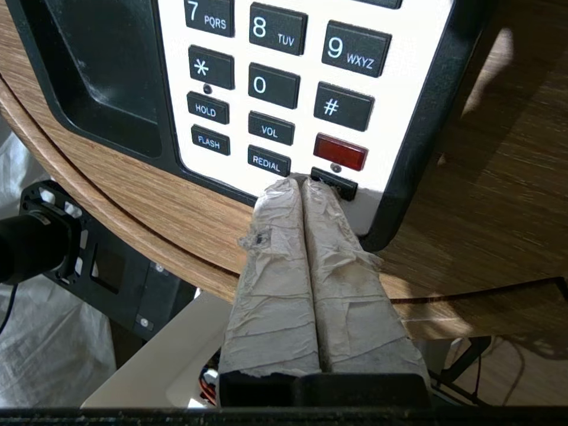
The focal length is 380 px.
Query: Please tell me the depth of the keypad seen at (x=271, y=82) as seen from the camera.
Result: 10.5 cm
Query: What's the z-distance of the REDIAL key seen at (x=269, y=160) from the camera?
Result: 12.5 cm
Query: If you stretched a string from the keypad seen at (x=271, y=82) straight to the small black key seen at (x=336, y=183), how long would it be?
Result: 3.7 cm
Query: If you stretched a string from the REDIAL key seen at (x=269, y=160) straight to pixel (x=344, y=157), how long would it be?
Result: 2.6 cm
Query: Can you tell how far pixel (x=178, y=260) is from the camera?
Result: 22.2 cm
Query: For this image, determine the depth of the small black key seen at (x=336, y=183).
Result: 12.0 cm
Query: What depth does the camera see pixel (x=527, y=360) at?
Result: 77.3 cm
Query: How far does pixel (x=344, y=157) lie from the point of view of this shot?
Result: 11.2 cm
